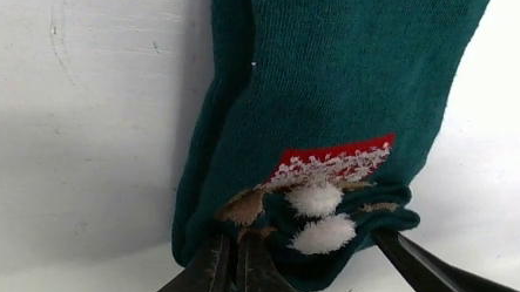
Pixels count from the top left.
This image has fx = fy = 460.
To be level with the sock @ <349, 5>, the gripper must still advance 2.1 cm.
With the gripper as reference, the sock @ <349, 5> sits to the right.
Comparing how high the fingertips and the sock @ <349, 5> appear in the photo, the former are lower.
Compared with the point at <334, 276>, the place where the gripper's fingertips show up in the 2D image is higher.
